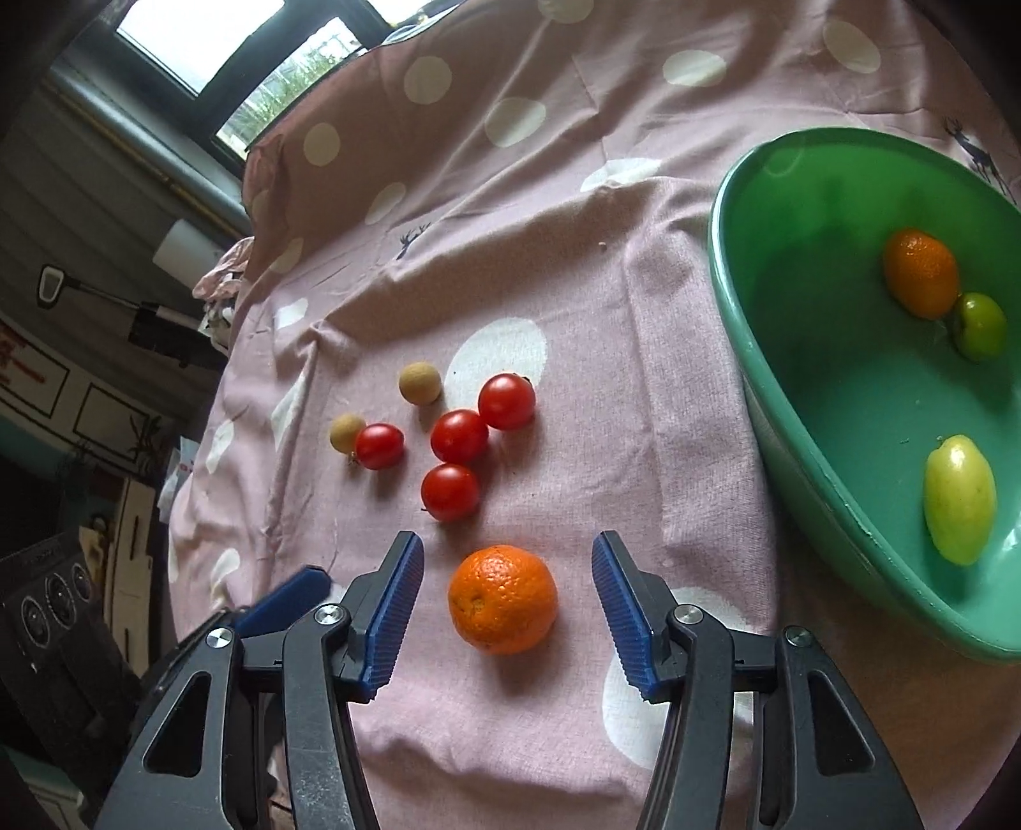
Prompt: How wide is the small tan fruit located at 420,382 from the gripper's point of view?
(1) 5.1 cm
(2) 2.6 cm
Response: 2

Prompt: So how far away from us is the small tan fruit located at 420,382 in this picture?
(1) 193.1 cm
(2) 46.0 cm
(3) 22.5 cm
(4) 94.3 cm
Response: 3

